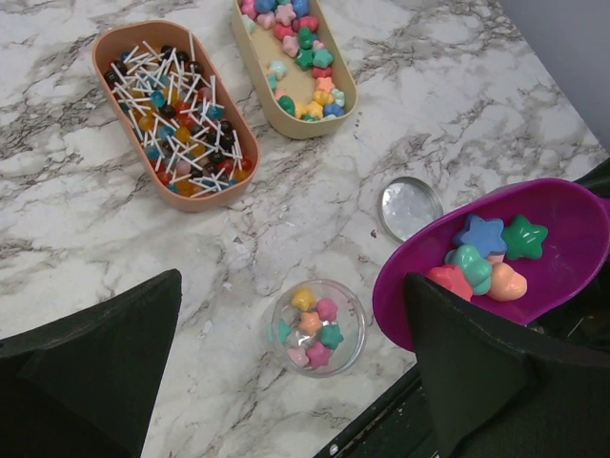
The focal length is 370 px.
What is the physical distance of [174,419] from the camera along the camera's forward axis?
0.32m

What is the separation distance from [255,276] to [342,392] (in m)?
0.14

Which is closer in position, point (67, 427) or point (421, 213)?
point (67, 427)

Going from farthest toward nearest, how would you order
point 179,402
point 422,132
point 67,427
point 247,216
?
point 422,132
point 247,216
point 179,402
point 67,427

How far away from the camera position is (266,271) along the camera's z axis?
0.38 m

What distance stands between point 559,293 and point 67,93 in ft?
1.42

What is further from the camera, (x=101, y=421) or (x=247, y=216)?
(x=247, y=216)

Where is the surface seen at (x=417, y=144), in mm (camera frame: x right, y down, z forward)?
(141, -115, 480)

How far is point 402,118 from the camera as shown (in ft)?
1.59

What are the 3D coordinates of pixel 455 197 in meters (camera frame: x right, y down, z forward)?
(0.188, -0.047, 0.476)

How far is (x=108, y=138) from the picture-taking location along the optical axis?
1.185 ft

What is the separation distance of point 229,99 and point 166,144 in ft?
0.25

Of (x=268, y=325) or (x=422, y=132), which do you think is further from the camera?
(x=422, y=132)

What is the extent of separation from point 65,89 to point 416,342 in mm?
402

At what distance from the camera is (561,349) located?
0.240ft

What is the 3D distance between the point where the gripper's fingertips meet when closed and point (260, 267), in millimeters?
229

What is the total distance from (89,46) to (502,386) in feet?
1.52

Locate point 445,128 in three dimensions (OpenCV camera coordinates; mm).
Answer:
(186, -143, 504)

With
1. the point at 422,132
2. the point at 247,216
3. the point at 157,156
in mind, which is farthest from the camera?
the point at 422,132

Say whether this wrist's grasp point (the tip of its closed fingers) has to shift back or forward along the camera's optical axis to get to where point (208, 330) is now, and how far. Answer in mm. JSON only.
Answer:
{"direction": "forward", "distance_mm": 194}

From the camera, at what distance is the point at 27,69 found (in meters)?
0.36

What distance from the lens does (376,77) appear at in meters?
0.49

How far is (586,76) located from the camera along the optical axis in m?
0.59

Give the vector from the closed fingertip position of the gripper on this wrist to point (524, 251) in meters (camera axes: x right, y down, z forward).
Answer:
(0.116, -0.010, 0.038)

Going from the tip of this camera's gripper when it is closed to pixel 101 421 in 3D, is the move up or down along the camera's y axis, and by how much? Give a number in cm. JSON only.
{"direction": "down", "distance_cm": 2.8}

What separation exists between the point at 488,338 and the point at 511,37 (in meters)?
0.69

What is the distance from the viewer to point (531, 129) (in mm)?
558
